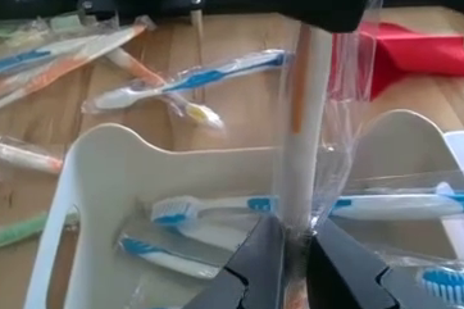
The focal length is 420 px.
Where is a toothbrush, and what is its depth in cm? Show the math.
Location: (259, 62)
Edge pixels: (95, 104), (285, 55)
Size in the image = sqrt((285 - 95)**2 + (104 - 55)**2) = 196 px
Physical size ~ 17.2 cm
Depth = focal length * physical size / size in the image = 420 * 17.2 / 196 = 36.9 cm
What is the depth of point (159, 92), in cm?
34.6
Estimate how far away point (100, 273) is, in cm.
23.4
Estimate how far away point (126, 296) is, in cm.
23.3
